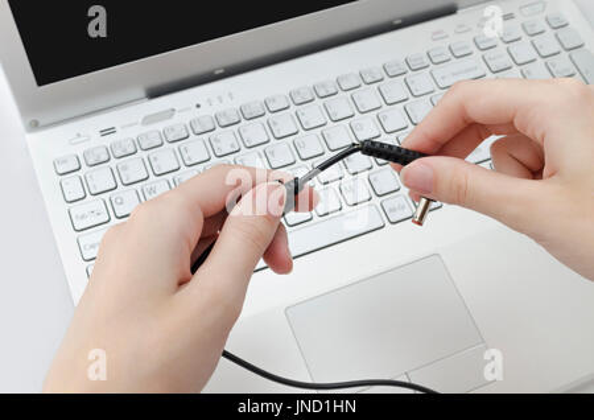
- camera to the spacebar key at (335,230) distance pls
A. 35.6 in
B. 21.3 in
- B
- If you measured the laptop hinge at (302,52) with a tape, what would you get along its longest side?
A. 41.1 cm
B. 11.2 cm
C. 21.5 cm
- C
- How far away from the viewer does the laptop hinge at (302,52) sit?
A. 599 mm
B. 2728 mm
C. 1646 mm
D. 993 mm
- A
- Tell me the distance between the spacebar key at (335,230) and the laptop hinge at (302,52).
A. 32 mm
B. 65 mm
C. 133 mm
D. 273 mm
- C
